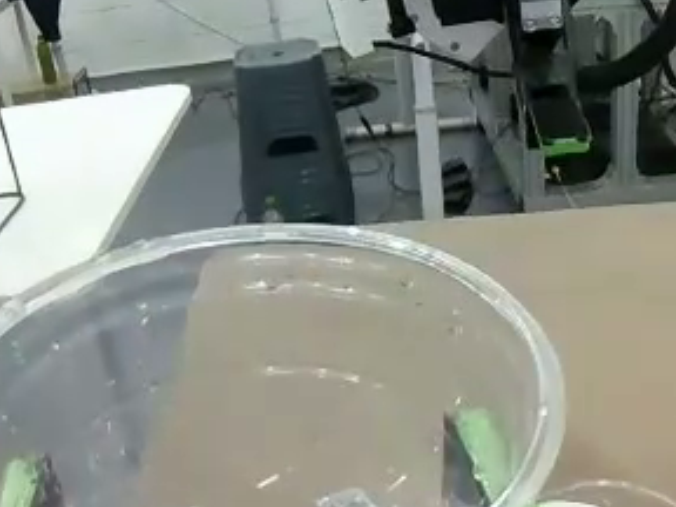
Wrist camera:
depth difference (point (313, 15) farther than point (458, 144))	59 centimetres
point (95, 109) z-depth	114 centimetres
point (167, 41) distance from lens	370 centimetres
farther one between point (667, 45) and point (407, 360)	point (667, 45)
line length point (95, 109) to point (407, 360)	108 centimetres
